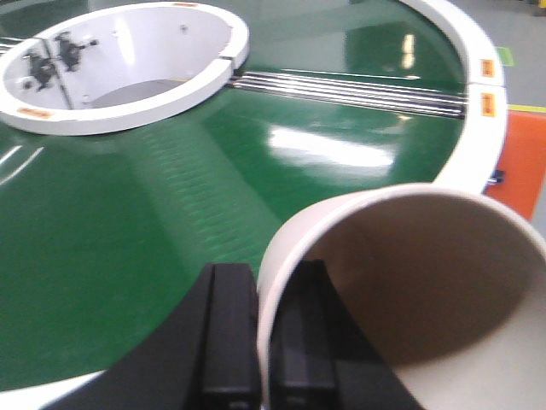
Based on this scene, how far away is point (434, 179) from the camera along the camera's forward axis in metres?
0.642

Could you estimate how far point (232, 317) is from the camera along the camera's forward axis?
94 millimetres

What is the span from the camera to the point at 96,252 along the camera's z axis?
0.598 m

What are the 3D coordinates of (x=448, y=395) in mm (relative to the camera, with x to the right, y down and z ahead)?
(56, 63, 130)

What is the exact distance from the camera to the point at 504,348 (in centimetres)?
12.2

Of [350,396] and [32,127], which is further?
[32,127]

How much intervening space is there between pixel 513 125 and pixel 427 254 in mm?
701

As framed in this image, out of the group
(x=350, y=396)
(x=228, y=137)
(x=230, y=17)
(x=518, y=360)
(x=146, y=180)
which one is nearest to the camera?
(x=350, y=396)

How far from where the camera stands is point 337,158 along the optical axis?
71.9 centimetres

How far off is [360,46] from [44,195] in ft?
2.567

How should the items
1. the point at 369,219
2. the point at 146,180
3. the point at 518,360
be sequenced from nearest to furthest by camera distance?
the point at 518,360, the point at 369,219, the point at 146,180

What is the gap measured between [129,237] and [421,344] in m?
0.528

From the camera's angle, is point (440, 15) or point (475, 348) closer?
point (475, 348)

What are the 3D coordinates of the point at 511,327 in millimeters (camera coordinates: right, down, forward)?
(71, 40, 121)

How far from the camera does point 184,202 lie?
66.4 centimetres

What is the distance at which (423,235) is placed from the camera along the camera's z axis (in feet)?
0.483

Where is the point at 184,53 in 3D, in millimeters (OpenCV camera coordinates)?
(-246, -414, 1311)

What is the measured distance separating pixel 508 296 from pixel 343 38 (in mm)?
1068

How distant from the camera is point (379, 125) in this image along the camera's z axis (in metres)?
0.786

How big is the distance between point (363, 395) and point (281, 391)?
0.016 meters

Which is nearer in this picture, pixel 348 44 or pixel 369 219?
pixel 369 219

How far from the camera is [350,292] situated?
195 millimetres

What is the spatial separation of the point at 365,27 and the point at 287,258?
1157 mm
